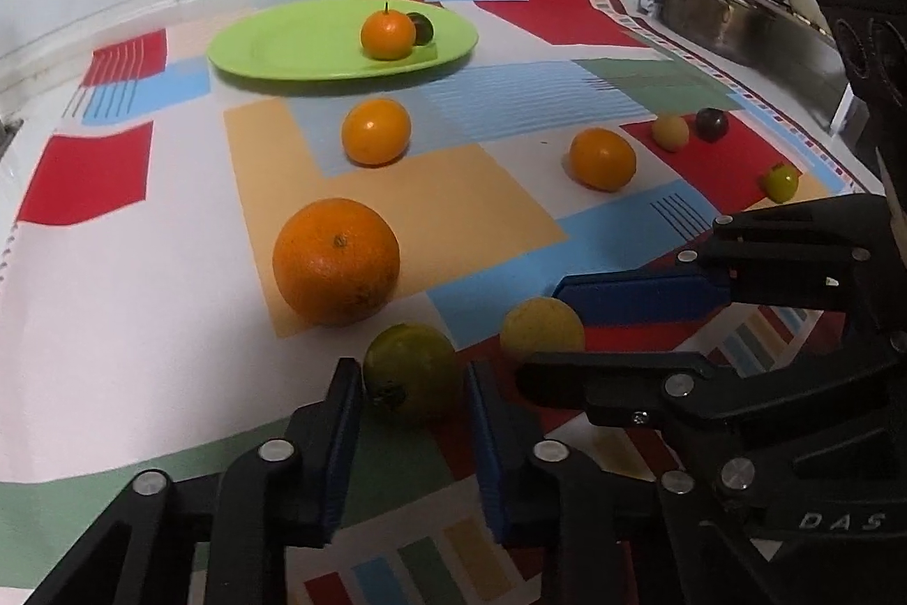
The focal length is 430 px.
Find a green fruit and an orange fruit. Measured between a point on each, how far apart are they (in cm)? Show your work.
Green fruit: pixel (411, 369), depth ≈ 11.0 cm
Orange fruit: pixel (338, 262), depth ≈ 12.4 cm
Offset across the image ≈ 3.5 cm
Depth offset = 12.4 − 11.0 = 1.4 cm
Straight-line distance = √(offset across the image² + depth offset²) = √(3.5² + 1.4²) = 3.8 cm
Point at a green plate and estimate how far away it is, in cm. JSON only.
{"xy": [298, 41], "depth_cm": 31.8}
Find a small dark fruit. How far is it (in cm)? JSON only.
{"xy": [418, 19], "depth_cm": 30.1}
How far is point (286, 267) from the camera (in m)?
0.125
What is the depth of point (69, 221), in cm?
17.0
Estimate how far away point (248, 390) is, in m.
0.125
